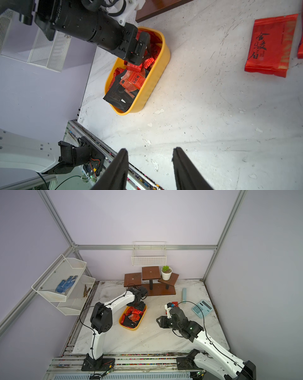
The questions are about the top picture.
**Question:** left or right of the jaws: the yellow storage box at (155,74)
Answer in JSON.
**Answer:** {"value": "right"}

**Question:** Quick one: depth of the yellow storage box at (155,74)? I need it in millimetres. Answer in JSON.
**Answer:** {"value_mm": 291}

